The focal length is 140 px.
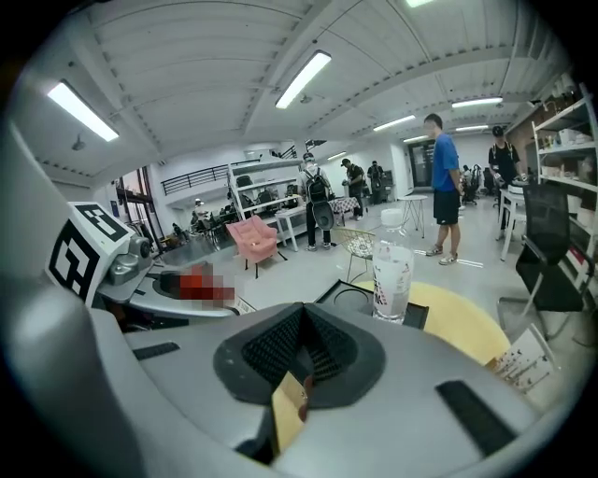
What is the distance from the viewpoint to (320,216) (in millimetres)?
2081

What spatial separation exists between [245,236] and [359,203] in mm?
2953

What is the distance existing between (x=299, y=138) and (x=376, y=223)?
9.989ft

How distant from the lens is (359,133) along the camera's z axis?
4.107 m

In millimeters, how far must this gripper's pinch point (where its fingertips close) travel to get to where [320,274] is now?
1813

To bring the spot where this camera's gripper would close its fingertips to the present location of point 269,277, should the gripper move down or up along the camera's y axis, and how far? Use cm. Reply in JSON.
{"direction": "down", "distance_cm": 59.6}

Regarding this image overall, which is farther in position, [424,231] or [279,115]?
[279,115]

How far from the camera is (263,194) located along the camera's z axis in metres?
2.945

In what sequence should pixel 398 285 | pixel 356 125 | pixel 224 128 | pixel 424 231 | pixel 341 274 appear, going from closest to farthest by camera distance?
pixel 398 285, pixel 341 274, pixel 424 231, pixel 224 128, pixel 356 125

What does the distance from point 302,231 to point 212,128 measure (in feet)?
10.256

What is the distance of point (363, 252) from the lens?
3.753ft

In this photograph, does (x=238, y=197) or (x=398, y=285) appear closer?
(x=398, y=285)

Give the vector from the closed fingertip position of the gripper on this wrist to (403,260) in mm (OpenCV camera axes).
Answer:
(147, -17, 67)

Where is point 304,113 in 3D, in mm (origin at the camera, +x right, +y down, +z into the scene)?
(7, -2823, 2696)

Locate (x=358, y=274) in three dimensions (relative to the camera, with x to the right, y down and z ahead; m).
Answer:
(0.654, 0.487, 1.599)

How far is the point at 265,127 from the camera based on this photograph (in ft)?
9.859

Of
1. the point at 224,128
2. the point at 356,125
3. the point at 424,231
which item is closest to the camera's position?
the point at 424,231

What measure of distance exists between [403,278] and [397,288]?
1.9cm

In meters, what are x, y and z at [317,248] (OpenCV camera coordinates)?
(0.248, 0.264, 2.582)

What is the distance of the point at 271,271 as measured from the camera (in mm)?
2199

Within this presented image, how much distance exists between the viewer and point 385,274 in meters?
0.185

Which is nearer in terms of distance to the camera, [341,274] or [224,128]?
[341,274]

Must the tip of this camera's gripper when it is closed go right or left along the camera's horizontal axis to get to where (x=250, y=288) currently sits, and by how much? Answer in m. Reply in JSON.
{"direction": "left", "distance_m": 0.744}

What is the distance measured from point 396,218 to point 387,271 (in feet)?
0.246

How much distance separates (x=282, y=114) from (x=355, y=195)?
2659 millimetres

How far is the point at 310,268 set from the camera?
2030mm

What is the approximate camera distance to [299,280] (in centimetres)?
181.1
